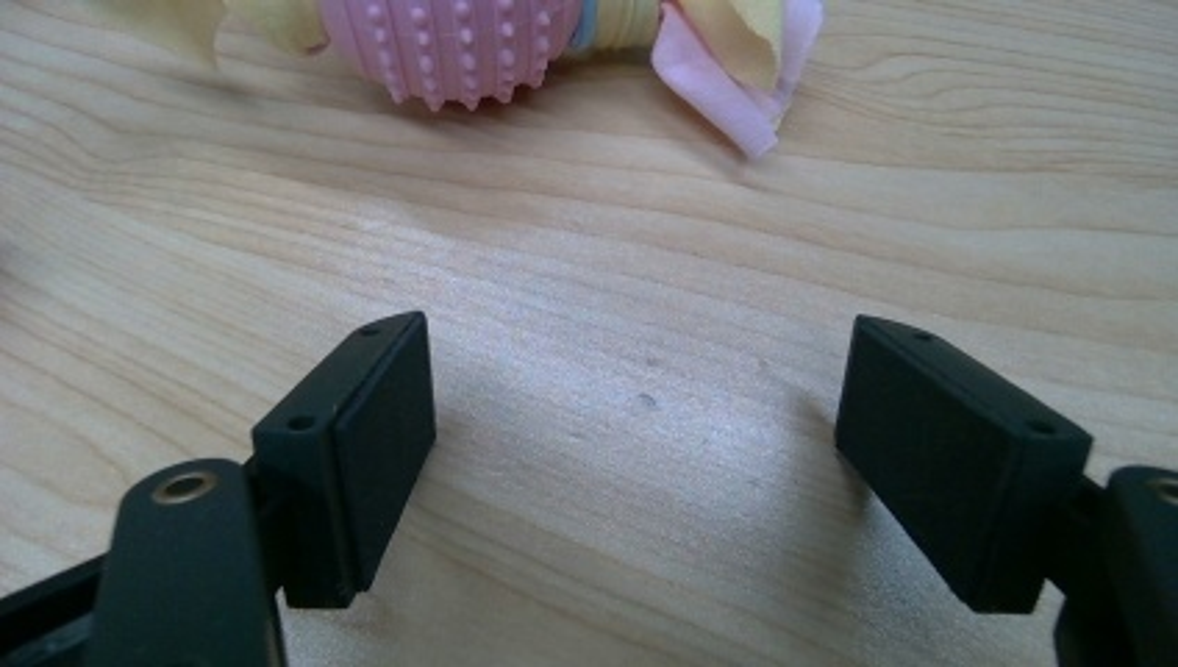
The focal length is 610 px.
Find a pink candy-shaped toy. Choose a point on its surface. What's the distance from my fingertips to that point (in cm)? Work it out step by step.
Where the fingertips would meet: pixel (635, 368), depth ≈ 11.2 cm
Pink candy-shaped toy: pixel (448, 48), depth ≈ 11.1 cm
Forward = object depth − fingertip depth = 11.1 − 11.2 = -0.1 cm
Right of the fingertips ≈ -3.5 cm
Down from the fingertips ≈ -5.9 cm
Total distance = √(forward² + right² + down²) = √((-0.1)² + (-3.5)² + (-5.9)²) = 6.9 cm
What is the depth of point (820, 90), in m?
0.146
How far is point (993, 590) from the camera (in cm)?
6.6
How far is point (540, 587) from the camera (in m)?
0.093
